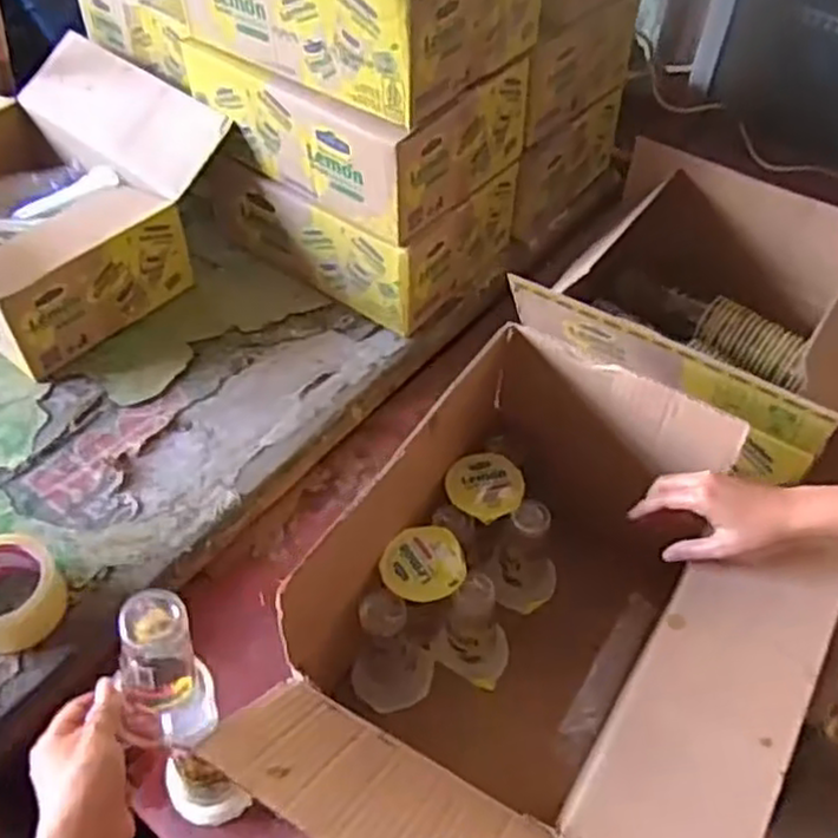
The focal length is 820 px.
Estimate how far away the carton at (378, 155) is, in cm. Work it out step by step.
Endpoints: (190, 90), (526, 109)
Real span ≈ 40.8 cm
Apparent span = √((526 - 190)² + (109 - 90)²) = 337 px
Depth = focal length × real span / apparent span = 820 × 40.8 / 337 = 99.3 cm
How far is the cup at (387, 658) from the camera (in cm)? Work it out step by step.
Endpoints: (394, 595), (381, 714)
Real span ≈ 10.9 cm
Apparent span = √((394 - 381)² + (714 - 595)²) = 120 px
Depth = focal length × real span / apparent span = 820 × 10.9 / 120 = 74.5 cm
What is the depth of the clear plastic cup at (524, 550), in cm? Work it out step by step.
Endpoints: (521, 503), (531, 613)
Real span ≈ 10.9 cm
Apparent span = √((531 - 521)² + (613 - 503)²) = 110 px
Depth = focal length × real span / apparent span = 820 × 10.9 / 110 = 81.3 cm
